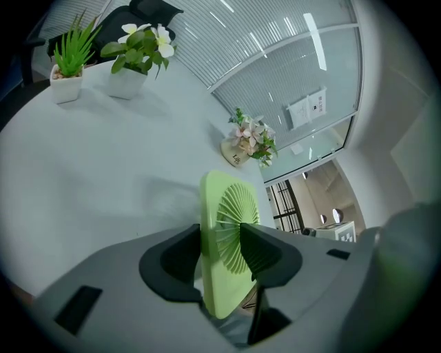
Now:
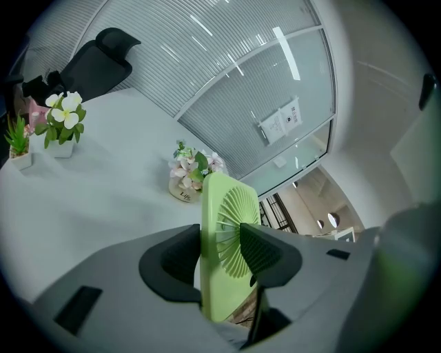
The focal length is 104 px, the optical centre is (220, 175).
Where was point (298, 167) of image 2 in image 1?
[312, 158]
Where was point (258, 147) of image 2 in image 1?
[282, 129]
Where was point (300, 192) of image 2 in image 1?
[308, 183]
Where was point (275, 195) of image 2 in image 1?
[287, 181]
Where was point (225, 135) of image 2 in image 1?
[253, 113]
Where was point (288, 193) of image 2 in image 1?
[297, 183]
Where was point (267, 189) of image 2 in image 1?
[280, 175]
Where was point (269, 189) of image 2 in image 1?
[282, 174]
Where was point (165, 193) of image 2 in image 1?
[219, 154]
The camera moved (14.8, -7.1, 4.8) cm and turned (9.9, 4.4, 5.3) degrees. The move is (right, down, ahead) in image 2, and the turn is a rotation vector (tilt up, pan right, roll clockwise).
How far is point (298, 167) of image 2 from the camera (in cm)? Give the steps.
Match in image 1: (312, 158)
Lens distortion: too large to triangulate
Estimated depth ≈ 180.2 cm
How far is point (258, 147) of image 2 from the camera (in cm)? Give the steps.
Match in image 1: (282, 129)
Lens distortion: too large to triangulate
Estimated depth ≈ 111.7 cm
